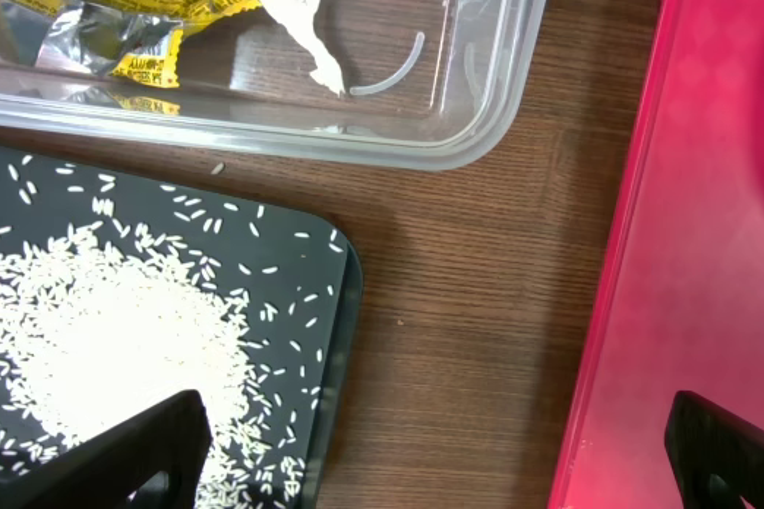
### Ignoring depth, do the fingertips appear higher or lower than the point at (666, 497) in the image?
higher

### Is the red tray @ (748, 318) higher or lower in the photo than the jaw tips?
higher

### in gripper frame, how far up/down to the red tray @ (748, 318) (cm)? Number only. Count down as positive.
6.6

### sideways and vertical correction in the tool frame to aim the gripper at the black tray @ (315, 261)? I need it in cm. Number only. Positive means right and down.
[-5.6, 2.7]

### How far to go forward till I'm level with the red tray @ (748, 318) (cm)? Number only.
13.1

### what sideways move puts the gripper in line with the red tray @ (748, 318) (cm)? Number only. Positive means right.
15.8

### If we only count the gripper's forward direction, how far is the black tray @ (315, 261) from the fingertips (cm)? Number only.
11.8

